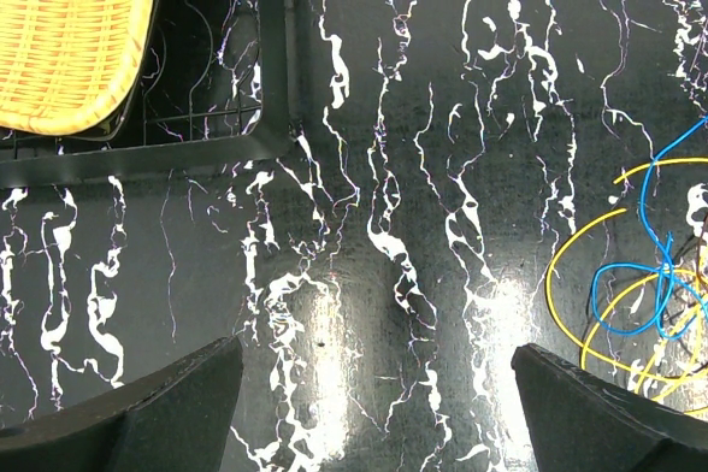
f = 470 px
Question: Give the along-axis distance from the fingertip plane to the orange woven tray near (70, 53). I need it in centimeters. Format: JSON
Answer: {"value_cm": 23.2}

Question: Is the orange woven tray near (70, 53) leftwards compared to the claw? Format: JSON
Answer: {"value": true}

